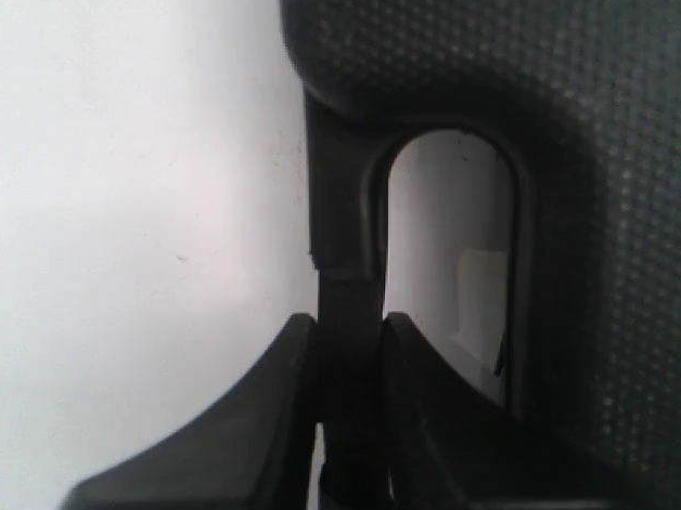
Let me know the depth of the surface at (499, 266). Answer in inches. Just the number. 5.4
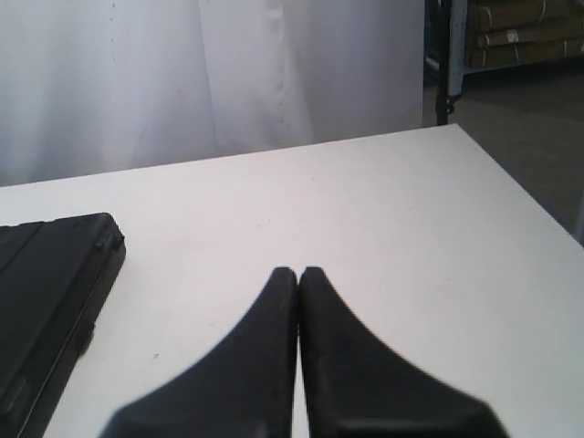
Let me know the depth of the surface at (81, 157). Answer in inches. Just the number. 33.5
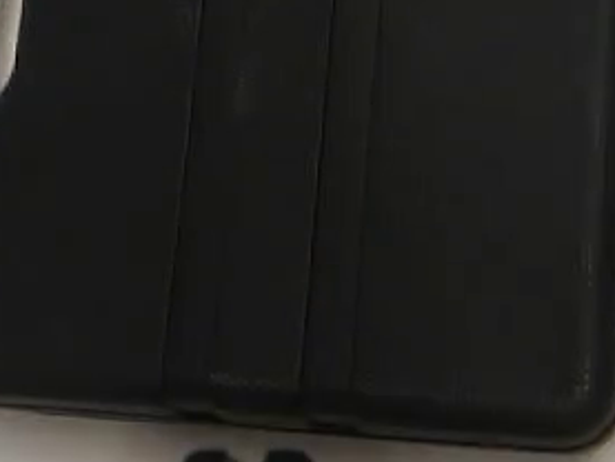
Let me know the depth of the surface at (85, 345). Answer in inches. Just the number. 11.5
